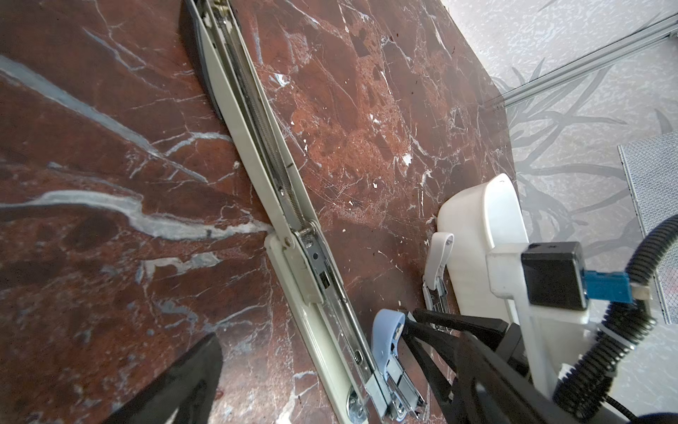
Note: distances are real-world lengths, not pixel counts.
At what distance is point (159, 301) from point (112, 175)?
0.06 m

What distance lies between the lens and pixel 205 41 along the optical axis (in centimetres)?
12.8

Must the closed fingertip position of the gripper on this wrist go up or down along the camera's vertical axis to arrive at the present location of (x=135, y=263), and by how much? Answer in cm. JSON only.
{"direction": "up", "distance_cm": 2.7}

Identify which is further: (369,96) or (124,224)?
(369,96)

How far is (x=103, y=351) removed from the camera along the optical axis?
0.10 metres

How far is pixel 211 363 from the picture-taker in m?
0.09

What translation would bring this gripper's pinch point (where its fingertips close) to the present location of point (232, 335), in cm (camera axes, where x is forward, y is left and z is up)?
(4.2, 6.0, -1.6)

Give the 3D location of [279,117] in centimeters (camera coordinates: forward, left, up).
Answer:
(18.0, 4.4, 6.6)

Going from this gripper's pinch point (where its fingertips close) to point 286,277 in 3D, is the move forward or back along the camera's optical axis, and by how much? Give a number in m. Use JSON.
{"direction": "forward", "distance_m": 0.061}

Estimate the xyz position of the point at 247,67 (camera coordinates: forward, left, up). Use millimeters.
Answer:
(139, 53, 78)

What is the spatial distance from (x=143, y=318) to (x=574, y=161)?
36.59 inches

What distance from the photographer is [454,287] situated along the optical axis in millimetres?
306

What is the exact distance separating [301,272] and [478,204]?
0.740 feet

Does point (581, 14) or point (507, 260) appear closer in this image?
point (507, 260)

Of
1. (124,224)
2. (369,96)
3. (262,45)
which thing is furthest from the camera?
(369,96)

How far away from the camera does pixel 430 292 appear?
0.875 ft

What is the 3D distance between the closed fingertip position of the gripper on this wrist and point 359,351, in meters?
0.08

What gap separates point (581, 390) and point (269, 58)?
0.28m

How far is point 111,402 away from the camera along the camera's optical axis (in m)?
0.10

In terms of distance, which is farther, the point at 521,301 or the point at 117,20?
the point at 521,301

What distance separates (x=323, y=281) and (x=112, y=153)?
0.13 m

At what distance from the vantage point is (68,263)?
0.10 meters

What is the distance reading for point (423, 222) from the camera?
0.974 feet

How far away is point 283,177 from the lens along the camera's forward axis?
147 millimetres

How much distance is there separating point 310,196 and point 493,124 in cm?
62.0

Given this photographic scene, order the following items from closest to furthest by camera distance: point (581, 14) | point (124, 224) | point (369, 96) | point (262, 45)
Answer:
point (124, 224), point (262, 45), point (369, 96), point (581, 14)

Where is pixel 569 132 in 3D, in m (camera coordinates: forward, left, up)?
(0.665, -0.650, 0.206)
